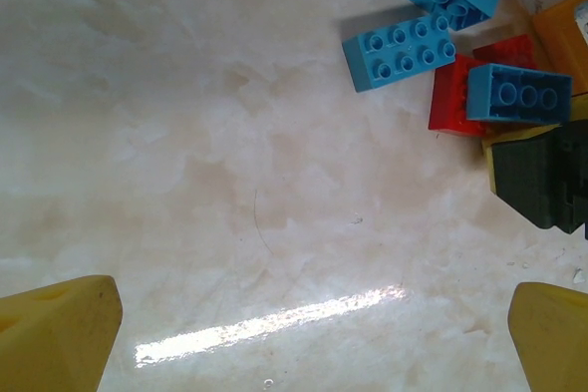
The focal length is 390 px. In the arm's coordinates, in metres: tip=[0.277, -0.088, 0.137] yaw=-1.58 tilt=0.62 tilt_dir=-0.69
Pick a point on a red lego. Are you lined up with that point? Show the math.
Red lego: at (454, 94)
Going straight down, the gripper lands at: (218, 222)
Error right in the picture ≈ 0.143 m
Error up in the picture ≈ 0.075 m
Picture right, in the arm's axes = (cos(yaw), sin(yaw)) = (cos(-1.58), sin(-1.58)) = (-0.009, -1.000)
Picture up, in the arm's axes = (-sin(yaw), cos(yaw)) = (1.000, -0.009)
Move = error right × picture right + error up × picture up = 0.143 × (-0.009, -1.000) + 0.075 × (1.000, -0.009) = (0.074, -0.144) m
Target = tip + move = (0.277, -0.088) + (0.074, -0.144) = (0.351, -0.232) m
Distance to move = √(0.074² + (-0.144)²) = 0.162 m
Lined up (within 0.02 m)? 0.162 ≥ 0.02, so no
